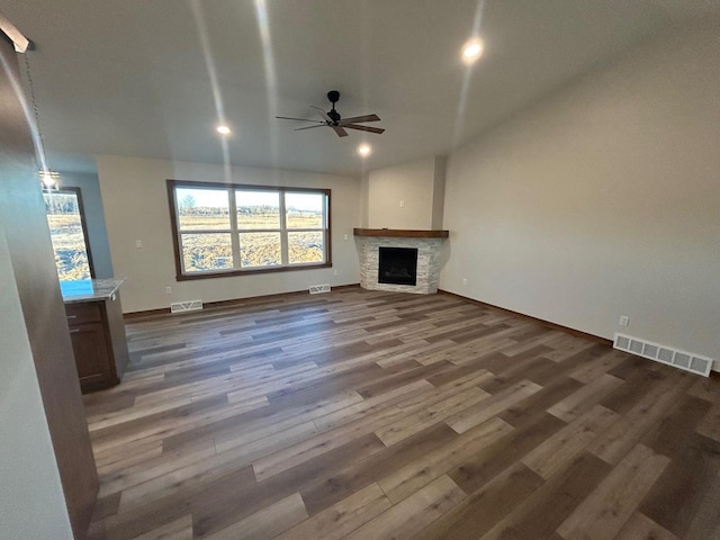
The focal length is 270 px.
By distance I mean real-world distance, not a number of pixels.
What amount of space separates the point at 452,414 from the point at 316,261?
4.36m

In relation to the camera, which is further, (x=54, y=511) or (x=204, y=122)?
(x=204, y=122)

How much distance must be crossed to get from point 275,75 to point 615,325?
15.8 ft

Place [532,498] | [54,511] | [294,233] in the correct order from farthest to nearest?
[294,233] > [532,498] > [54,511]

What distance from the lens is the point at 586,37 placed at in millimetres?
2795

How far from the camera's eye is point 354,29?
238 centimetres

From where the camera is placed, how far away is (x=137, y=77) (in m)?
2.56

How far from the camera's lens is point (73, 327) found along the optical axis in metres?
2.29

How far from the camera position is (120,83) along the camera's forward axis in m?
2.61

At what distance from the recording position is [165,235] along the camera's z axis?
4.42 m

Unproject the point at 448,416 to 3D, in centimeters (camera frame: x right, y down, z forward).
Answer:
(69, 114, 211)

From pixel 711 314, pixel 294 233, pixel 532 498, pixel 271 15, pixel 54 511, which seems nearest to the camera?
pixel 54 511

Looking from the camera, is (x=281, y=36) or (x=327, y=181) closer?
(x=281, y=36)

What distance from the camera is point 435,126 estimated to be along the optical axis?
13.7 feet

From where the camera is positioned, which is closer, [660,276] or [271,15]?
[271,15]

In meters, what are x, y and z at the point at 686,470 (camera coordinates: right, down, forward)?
(2.00, 1.23, 1.66)

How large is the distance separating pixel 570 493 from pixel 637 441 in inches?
32.6

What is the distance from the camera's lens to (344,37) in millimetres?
2447

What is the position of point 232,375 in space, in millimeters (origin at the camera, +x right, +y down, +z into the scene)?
(-1257, 1035, 2666)

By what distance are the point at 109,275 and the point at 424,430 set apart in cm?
687

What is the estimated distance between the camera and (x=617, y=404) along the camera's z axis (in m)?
2.26

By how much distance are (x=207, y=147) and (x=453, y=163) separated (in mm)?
4228

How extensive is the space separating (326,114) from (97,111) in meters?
2.49
